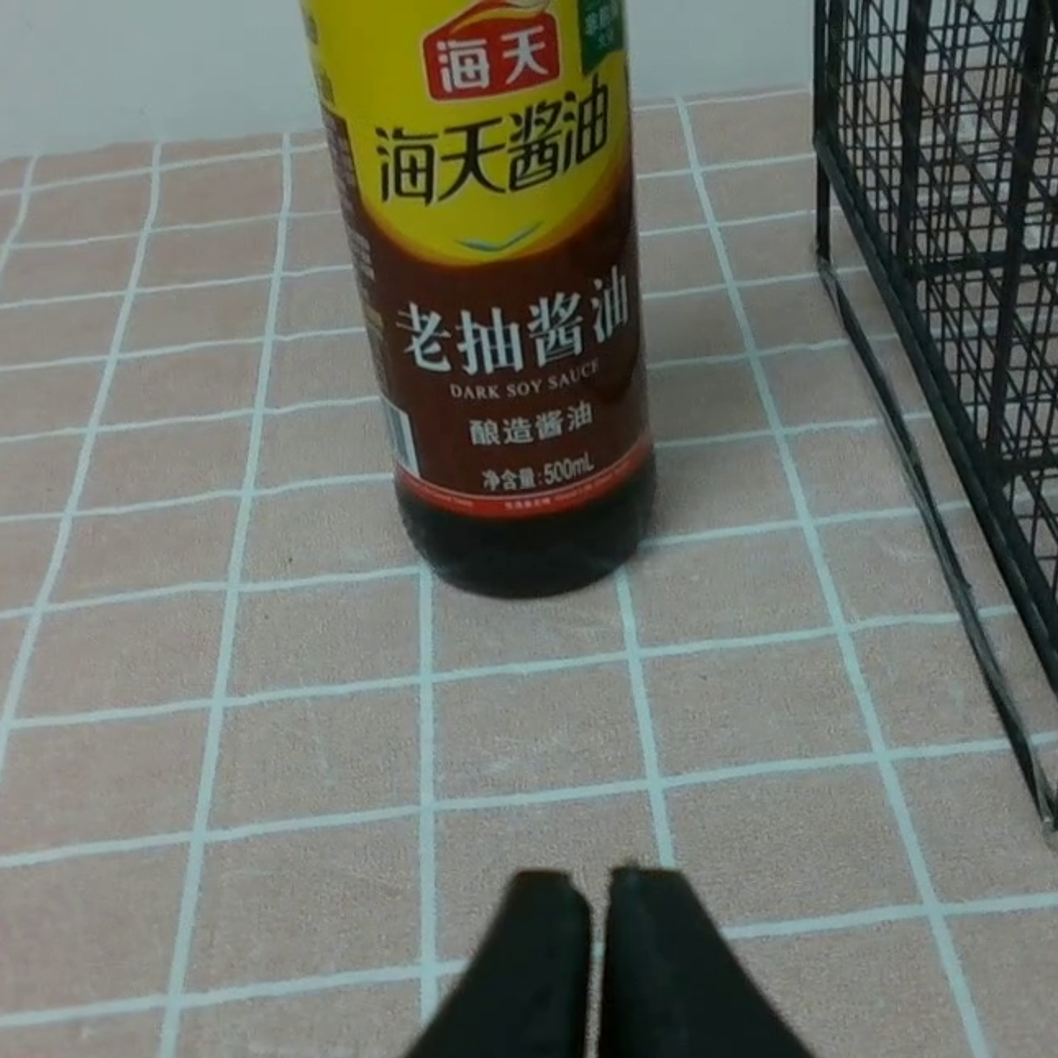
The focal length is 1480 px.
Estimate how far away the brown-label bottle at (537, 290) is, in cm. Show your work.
Real span ≈ 6.3 cm
Endpoints: (359, 301), (638, 284)
Span in pixels = √((638 - 359)² + (301 - 284)²) = 280 px
Depth = focal length · real span / span in pixels = 1480 · 6.3 / 280 = 33.3 cm
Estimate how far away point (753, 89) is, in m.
0.624
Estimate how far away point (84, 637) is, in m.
0.383
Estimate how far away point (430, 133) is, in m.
0.287
